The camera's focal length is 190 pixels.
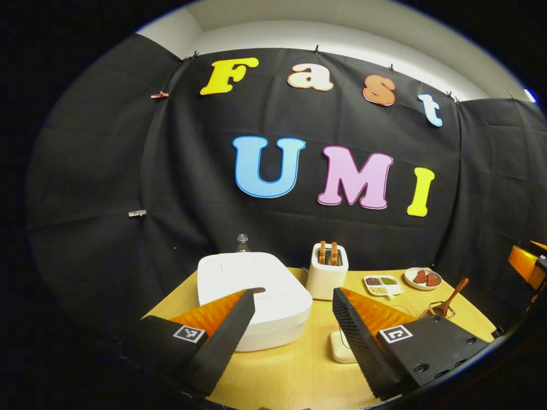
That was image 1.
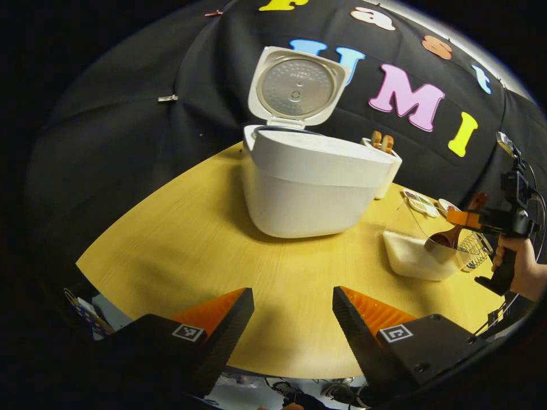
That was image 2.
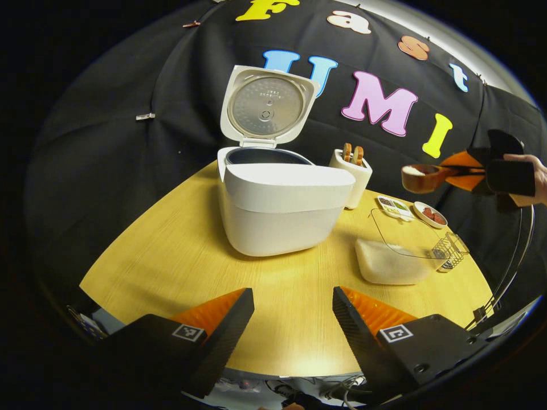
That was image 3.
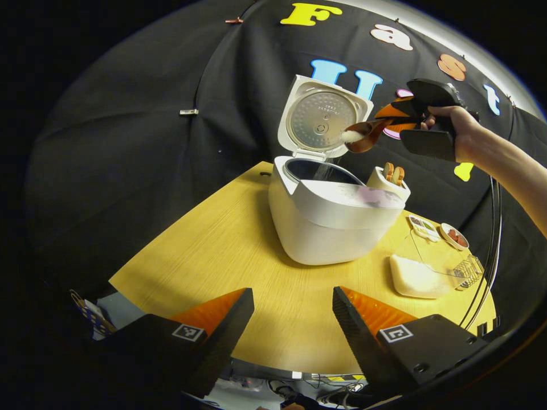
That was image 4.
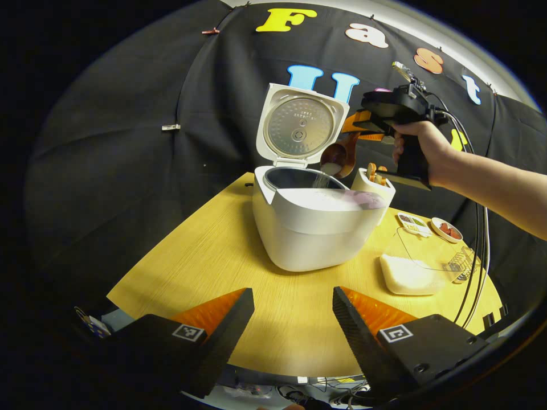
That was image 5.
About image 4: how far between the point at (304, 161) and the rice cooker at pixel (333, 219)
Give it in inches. 10.5 in
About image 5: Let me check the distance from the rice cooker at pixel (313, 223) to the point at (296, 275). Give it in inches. 6.3 in
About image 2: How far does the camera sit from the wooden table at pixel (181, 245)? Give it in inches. 10.7 in
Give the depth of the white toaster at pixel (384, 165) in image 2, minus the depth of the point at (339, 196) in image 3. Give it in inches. -2.3 in
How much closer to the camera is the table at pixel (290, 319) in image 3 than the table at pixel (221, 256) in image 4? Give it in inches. 4.1 in
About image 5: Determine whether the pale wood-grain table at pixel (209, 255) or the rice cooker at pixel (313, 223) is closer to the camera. the rice cooker
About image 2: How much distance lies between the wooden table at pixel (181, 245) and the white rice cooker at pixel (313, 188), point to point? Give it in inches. 9.1 in
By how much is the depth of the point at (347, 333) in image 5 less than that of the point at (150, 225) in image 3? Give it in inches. 10.8 in
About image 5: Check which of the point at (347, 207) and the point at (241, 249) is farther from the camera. the point at (241, 249)
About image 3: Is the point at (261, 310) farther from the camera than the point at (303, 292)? no
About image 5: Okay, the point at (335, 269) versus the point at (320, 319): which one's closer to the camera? the point at (320, 319)
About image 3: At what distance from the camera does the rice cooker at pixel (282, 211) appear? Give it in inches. 10.4 in
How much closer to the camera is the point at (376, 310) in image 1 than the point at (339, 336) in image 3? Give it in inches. 4.6 in
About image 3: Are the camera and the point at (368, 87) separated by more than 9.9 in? yes
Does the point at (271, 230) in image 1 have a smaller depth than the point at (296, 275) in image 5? no
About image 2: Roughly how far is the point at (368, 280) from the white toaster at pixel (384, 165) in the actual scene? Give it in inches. 8.6 in
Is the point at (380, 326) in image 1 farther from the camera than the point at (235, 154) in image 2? no
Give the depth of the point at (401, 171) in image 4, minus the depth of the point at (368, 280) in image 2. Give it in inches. 9.1 in
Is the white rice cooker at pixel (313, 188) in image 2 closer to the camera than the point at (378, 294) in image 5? yes
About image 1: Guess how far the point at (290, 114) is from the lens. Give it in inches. 29.0 in
